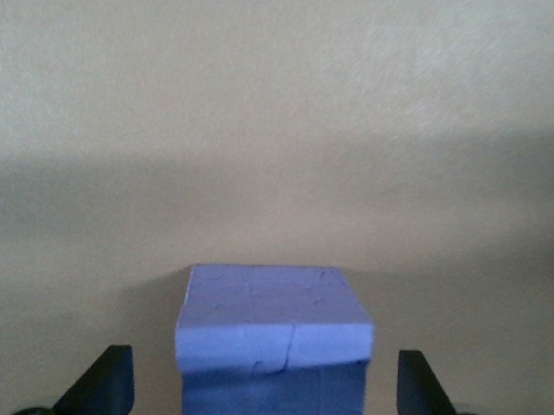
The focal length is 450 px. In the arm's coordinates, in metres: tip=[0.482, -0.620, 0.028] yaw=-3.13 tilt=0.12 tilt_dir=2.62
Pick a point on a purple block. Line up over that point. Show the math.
Purple block: at (274, 385)
Where the gripper would land: (266, 372)
Error right in the image ≈ 0.001 m
Error up in the image ≈ 0.012 m, after correcting for the viewing angle (in raw pixels, the point is below the landing spot)
Image right, in the arm's axes = (cos(yaw), sin(yaw)) = (cos(-3.13), sin(-3.13)) = (-1.000, -0.012)
Image up, in the arm's axes = (-sin(yaw), cos(yaw)) = (0.012, -1.000)
Move = error right · image right + error up · image up = 0.001 · (-1.000, -0.012) + 0.012 · (0.012, -1.000) = (-0.001, -0.012) m
Goal = tip + move = (0.482, -0.620) + (-0.001, -0.012) = (0.481, -0.632) m
Length of the move = √((-0.001)² + (-0.012)²) = 0.012 m
Lined up before the move (within 0.02 m)? 0.012 < 0.02, so yes
